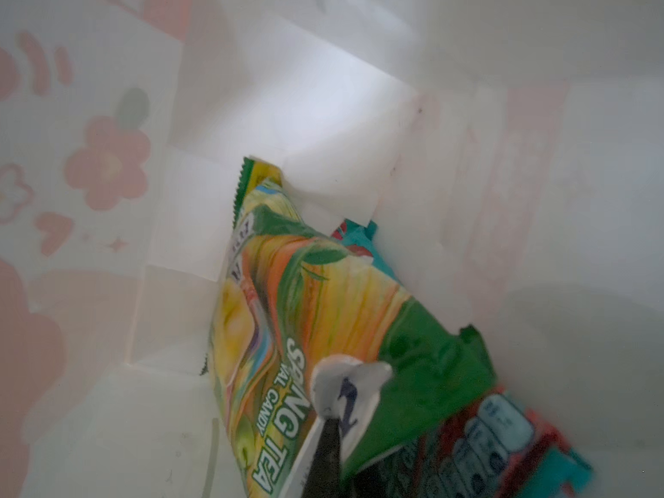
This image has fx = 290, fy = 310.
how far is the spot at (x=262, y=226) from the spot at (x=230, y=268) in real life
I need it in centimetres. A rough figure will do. ~3 centimeters
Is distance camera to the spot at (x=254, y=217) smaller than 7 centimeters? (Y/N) N
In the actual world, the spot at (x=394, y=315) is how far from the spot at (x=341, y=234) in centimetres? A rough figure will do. ~8 centimeters
